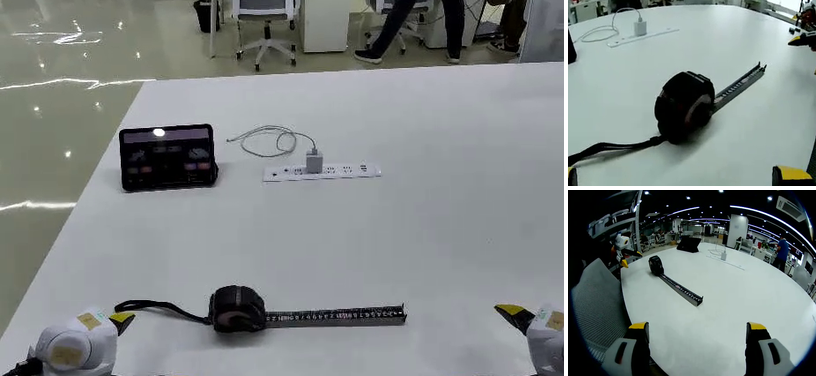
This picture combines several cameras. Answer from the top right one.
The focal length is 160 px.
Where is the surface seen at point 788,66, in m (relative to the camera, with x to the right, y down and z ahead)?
(0.321, -0.085, 0.474)

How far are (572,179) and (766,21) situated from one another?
148.0 centimetres

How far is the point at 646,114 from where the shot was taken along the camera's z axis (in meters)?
0.260

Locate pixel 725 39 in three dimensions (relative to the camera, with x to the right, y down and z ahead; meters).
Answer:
(0.133, -0.204, 0.603)

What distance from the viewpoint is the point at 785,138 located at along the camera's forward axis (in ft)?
0.785

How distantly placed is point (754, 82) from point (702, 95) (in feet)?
0.719

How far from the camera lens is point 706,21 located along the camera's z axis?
0.836 metres

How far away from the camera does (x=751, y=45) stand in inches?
23.25

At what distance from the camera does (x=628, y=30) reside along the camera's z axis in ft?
2.040

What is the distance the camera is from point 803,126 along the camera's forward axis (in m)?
0.262

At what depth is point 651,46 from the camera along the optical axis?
485 millimetres

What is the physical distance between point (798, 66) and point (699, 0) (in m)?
1.554

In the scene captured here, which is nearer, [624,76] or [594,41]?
[624,76]

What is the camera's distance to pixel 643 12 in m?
0.987

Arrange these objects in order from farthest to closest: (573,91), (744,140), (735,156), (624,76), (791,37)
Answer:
(791,37)
(624,76)
(573,91)
(744,140)
(735,156)

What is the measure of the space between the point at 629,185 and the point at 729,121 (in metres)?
0.179

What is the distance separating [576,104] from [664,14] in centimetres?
84.3

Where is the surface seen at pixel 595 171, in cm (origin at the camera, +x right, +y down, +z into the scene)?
(-12.2, 10.2, 16.8)

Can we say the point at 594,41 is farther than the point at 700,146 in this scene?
Yes

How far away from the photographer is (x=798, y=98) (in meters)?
0.335

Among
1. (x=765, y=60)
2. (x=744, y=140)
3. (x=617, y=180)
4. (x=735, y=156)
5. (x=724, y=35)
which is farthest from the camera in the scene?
(x=724, y=35)

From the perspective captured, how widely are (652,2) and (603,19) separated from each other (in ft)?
9.777
